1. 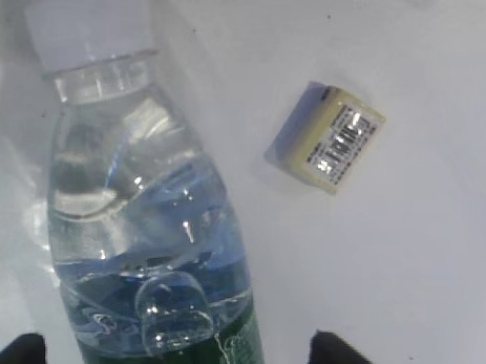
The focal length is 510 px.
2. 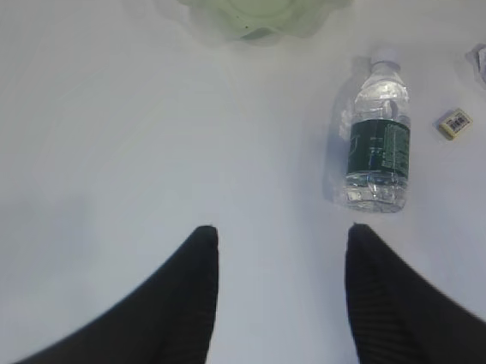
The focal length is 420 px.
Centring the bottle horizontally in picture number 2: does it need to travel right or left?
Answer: Left.
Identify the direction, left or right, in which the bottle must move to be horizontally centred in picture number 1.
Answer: Right.
